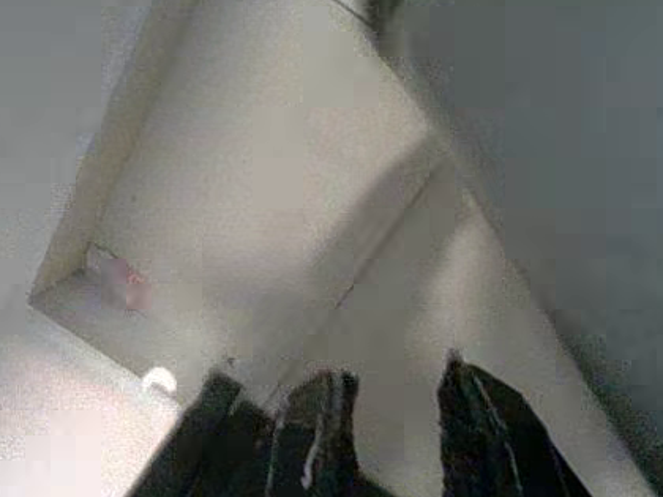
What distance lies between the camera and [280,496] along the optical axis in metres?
0.08

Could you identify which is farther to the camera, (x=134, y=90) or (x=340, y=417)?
(x=134, y=90)

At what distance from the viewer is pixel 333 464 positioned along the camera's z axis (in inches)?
3.23

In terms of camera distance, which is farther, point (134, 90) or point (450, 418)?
point (134, 90)

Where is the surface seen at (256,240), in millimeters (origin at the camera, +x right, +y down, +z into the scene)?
(-76, -7, 651)

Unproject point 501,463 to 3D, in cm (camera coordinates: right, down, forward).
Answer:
(2.2, 2.8, 8.2)

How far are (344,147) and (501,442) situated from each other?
0.53 m

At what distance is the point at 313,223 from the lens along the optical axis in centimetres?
63.9

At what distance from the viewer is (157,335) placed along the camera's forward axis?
2.273 ft

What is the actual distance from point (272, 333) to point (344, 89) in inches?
10.47

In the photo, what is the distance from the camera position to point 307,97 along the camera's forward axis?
23.34 inches

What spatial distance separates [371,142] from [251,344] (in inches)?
10.01

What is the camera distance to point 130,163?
63.6 cm

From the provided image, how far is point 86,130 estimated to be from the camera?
602 millimetres

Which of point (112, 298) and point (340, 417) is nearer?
point (340, 417)

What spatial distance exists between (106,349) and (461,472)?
2.033 ft

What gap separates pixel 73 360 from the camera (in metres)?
0.63

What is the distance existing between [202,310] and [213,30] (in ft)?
0.93

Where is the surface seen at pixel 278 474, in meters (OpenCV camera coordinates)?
(-0.007, 0.029, 0.080)

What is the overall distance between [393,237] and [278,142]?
0.14m

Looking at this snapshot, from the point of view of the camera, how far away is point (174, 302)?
0.69 metres
